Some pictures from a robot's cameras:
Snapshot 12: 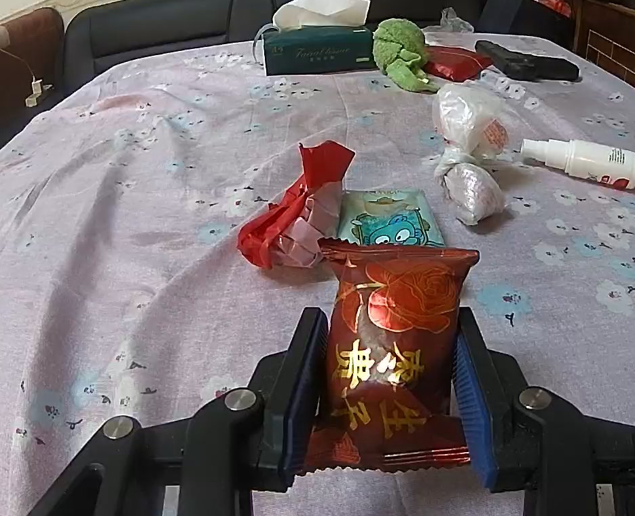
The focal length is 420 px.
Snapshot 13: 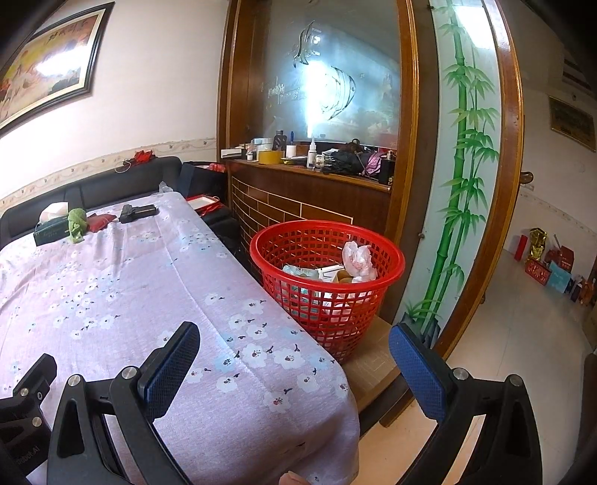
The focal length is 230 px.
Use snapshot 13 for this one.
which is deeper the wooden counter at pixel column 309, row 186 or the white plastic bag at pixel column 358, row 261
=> The wooden counter
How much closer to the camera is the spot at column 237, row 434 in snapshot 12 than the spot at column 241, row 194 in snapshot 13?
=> 1.096 metres
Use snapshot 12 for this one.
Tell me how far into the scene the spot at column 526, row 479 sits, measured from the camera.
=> 0.062 metres
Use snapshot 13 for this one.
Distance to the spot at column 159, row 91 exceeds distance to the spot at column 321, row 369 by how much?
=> 1.054 metres
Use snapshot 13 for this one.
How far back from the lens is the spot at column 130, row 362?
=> 0.160 metres
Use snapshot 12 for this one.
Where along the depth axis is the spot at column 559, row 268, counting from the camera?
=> 0.208 metres
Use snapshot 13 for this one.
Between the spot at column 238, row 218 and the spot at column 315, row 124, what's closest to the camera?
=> The spot at column 315, row 124
